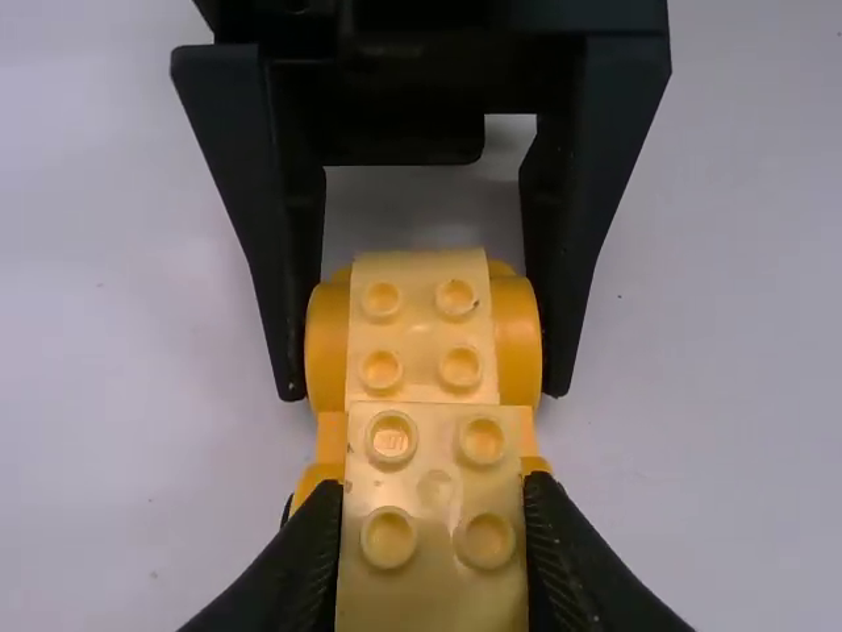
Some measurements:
distance from fingertips to the pale yellow block near (x=434, y=540) ... 11 mm
